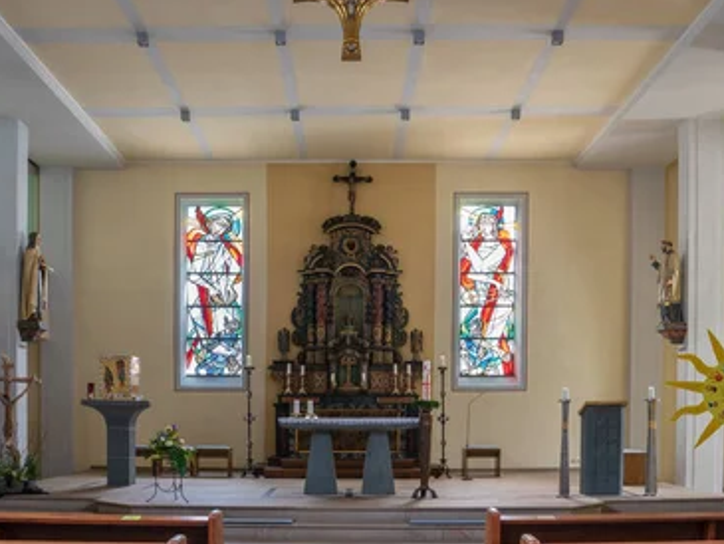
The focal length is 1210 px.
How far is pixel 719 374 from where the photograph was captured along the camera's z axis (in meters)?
9.69

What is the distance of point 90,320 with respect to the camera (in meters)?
16.7

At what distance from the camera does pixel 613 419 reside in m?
11.7

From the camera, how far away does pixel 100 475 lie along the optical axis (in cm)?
1550

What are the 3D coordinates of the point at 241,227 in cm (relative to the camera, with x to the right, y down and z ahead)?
(-169, -63, 1698)

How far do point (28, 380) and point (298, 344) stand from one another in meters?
5.43

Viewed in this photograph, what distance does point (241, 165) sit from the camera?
1692 centimetres

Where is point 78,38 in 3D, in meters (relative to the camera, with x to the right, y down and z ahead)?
(-2.60, -2.13, 11.06)

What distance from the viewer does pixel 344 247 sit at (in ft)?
54.2

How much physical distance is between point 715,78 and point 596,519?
755 centimetres

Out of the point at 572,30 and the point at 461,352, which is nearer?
the point at 572,30

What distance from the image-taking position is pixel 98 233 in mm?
16812

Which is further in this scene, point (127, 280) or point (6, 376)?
point (127, 280)

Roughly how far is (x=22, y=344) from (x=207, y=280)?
382cm

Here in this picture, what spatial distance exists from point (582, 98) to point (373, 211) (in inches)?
168

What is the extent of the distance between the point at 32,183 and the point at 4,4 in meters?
6.42

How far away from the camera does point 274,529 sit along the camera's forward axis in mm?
10078

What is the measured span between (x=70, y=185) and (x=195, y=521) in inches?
473

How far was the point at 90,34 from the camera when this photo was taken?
11.0 metres

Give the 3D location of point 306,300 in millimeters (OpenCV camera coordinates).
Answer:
(-755, 391, 16495)

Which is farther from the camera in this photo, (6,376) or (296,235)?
(296,235)
